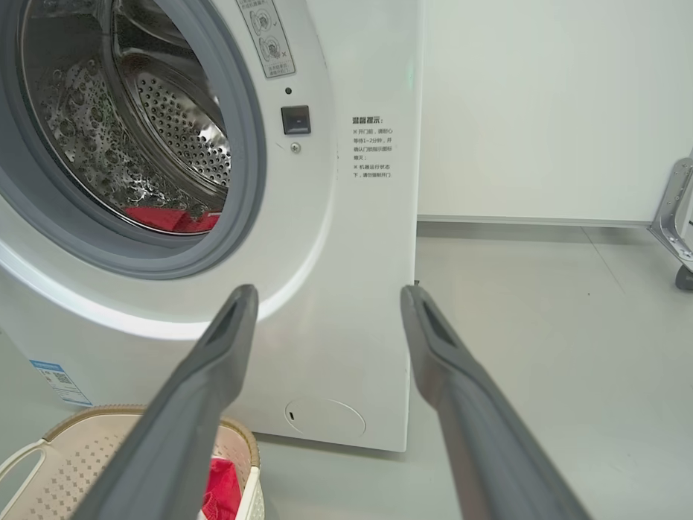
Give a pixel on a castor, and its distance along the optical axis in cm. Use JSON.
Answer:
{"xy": [687, 277], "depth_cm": 73.8}

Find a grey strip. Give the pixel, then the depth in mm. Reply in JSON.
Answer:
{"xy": [263, 31], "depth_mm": 252}

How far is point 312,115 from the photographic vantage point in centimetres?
27.5

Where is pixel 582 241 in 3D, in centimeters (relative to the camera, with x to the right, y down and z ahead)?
(56.7, -4.3, 92.7)

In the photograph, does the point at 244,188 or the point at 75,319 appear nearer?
the point at 244,188

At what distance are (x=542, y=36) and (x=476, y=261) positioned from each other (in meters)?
0.445

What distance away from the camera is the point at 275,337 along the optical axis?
0.380m

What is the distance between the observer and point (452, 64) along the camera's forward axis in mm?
748

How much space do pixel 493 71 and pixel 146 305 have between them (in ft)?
2.437

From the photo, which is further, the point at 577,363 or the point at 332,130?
the point at 577,363

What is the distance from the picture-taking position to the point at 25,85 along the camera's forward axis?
370 mm

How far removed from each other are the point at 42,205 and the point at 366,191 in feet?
1.186

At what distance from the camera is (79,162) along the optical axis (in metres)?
0.478

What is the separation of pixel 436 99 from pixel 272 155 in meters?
0.597

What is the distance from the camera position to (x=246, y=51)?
260 mm

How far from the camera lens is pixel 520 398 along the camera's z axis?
55.5 cm

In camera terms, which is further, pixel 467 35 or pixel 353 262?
pixel 467 35

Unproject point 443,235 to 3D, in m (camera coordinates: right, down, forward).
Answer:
(0.252, -0.063, 0.998)

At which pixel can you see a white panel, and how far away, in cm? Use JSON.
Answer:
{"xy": [546, 108], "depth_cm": 76.4}

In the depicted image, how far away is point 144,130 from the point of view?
2.115ft
